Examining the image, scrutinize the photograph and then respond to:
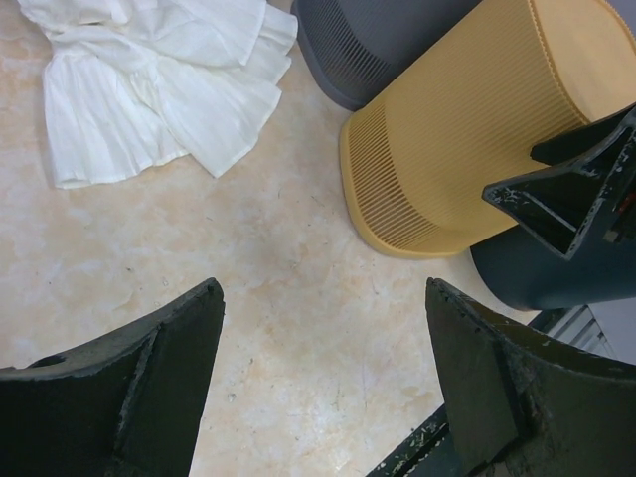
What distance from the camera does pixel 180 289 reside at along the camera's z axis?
43.2cm

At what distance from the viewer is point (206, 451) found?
396 mm

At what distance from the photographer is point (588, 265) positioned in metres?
0.492

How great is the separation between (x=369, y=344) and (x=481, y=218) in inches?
8.45

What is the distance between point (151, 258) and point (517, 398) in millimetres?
419

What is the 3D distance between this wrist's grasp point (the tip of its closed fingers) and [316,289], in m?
0.359

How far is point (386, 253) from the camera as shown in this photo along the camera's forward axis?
0.564 m

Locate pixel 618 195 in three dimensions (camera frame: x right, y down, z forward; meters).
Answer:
(0.169, -0.025, 0.219)

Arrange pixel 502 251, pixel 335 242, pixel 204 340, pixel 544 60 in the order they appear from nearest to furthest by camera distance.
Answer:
pixel 204 340
pixel 544 60
pixel 335 242
pixel 502 251

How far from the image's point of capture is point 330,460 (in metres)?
0.448

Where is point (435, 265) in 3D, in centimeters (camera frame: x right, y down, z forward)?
(17.6, 4.2, 60.6)

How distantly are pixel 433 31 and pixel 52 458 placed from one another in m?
0.574

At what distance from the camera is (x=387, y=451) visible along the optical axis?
481 mm

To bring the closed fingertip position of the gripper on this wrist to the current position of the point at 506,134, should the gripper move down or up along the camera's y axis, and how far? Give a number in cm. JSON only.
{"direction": "up", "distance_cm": 11.7}

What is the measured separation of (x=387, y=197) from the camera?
49.9 cm

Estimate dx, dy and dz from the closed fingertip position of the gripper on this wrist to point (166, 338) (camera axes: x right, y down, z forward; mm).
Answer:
(-40, 6, -53)

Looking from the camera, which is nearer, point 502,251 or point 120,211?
point 120,211

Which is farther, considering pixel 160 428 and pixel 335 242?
pixel 335 242

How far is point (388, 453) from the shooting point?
481 millimetres

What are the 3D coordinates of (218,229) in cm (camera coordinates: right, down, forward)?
(-12.7, -1.2, 47.2)

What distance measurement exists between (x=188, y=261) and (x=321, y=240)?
0.176 m

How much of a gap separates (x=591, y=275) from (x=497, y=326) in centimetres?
50.5

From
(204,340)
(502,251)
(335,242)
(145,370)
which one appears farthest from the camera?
(502,251)

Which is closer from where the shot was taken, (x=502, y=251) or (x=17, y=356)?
(x=17, y=356)

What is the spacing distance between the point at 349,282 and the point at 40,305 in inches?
13.67

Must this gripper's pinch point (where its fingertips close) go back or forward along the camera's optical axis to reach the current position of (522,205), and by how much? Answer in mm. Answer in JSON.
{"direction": "forward", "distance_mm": 131}

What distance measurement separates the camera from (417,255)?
1.866 ft
